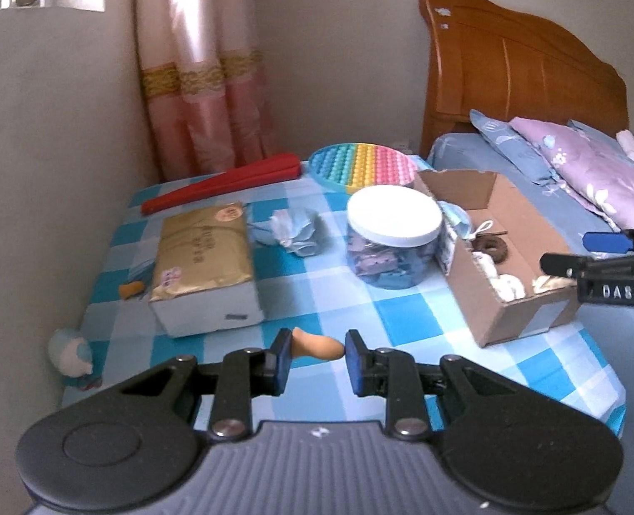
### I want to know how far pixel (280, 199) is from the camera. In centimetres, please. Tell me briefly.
The camera is separated from pixel (280, 199) by 46.7 cm.

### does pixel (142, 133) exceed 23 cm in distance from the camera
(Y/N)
Y

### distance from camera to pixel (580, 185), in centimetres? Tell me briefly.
Measured from the camera, pixel (580, 185) is 66.3 cm away.

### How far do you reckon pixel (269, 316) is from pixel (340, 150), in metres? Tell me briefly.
In the real scene, pixel (269, 316) and pixel (340, 150) are separated by 0.402 m, point to point.

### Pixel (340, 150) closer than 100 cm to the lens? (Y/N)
Y

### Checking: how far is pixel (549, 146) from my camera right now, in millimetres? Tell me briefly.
The camera sees pixel (549, 146) at a depth of 752 mm.

